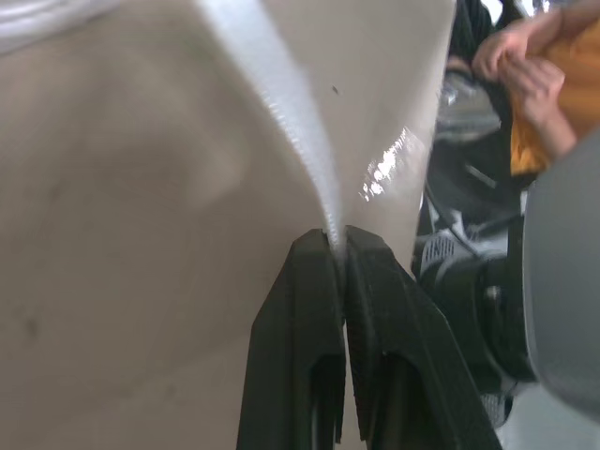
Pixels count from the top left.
<question>Where along the depth axis is point column 426, row 99, counting from the camera?</question>
<answer>6.2 in.</answer>
<question>Where along the depth axis is point column 360, row 301, counting from the camera?</question>
<answer>2.7 in.</answer>
<question>Where along the depth axis is point column 388, row 308, counting from the camera?</question>
<answer>2.6 in.</answer>
